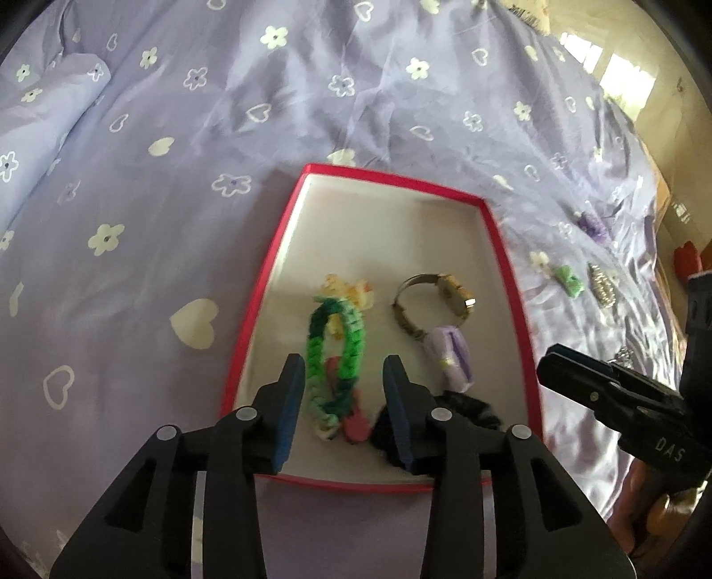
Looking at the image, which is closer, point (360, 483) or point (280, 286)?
point (360, 483)

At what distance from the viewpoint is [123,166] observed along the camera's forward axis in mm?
238

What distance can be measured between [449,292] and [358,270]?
0.260ft

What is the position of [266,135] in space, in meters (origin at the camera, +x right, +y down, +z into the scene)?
(-0.100, -0.205, 0.307)

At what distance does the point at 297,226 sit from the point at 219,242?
7.5 centimetres

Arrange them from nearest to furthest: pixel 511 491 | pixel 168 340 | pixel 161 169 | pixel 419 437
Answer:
pixel 511 491, pixel 419 437, pixel 168 340, pixel 161 169

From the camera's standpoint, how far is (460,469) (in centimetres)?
5.4

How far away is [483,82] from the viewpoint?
14.13 inches

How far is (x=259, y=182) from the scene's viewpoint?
0.874 ft

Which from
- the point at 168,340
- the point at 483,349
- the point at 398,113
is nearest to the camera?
the point at 168,340

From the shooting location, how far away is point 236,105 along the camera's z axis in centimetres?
31.2

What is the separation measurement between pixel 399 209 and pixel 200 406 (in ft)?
0.854

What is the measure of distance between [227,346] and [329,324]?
7.4cm

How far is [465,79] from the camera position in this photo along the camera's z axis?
0.359 metres

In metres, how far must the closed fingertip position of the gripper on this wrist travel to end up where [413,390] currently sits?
0.046

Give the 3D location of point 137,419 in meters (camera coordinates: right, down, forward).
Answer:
(-0.135, 0.083, 0.129)

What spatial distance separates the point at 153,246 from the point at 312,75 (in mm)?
340

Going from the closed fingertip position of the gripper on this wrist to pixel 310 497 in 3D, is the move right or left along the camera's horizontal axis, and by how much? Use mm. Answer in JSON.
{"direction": "left", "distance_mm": 19}

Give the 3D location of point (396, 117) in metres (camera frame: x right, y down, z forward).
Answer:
(0.082, -0.273, 0.360)

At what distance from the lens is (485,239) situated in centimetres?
26.9

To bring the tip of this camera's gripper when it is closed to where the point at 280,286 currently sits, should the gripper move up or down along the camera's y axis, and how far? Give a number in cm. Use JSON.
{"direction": "up", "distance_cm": 4.0}

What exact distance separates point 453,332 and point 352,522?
0.145m

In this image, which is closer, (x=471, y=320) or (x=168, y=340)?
(x=168, y=340)

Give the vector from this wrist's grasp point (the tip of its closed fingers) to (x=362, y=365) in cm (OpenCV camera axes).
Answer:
(1.4, 1.5, 5.6)

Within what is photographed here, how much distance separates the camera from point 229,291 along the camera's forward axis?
0.197m

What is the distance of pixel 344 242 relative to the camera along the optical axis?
25.0cm

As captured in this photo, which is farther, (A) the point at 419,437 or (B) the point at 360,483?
(B) the point at 360,483
